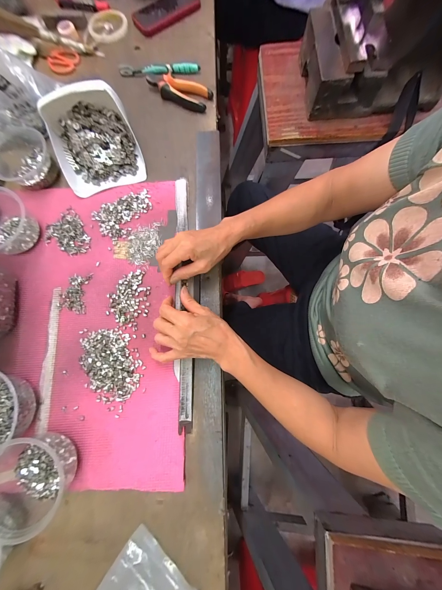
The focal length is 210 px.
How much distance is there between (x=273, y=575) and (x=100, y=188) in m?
0.987

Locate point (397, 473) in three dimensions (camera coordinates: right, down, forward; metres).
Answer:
(0.174, 0.176, 0.207)

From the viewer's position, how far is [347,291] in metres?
0.303

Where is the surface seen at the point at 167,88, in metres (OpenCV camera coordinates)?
(-0.118, -0.449, 0.459)

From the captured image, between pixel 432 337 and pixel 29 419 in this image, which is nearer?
pixel 432 337

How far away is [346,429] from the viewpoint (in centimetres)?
27.2

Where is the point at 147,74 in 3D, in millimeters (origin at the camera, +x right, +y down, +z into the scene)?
(-167, -502, 479)

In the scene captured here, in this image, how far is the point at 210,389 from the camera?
13.69 inches

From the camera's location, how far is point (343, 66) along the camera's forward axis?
0.408 metres

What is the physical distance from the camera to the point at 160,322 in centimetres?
31.9

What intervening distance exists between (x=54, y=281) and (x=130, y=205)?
0.650ft

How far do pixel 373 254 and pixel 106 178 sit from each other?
19.22 inches

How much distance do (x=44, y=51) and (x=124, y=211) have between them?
517 millimetres

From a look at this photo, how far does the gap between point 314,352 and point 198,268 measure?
11.84 inches

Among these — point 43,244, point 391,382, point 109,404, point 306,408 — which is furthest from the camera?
point 43,244

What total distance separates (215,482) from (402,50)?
0.827 m

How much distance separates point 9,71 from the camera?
16.29 inches

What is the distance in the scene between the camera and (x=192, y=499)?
1.026 feet

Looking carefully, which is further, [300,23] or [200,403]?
[300,23]

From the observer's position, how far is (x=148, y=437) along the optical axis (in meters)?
0.325

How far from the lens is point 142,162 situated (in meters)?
0.435

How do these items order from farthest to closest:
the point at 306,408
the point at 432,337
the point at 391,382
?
the point at 306,408
the point at 391,382
the point at 432,337

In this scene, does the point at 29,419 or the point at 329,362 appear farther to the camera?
the point at 329,362
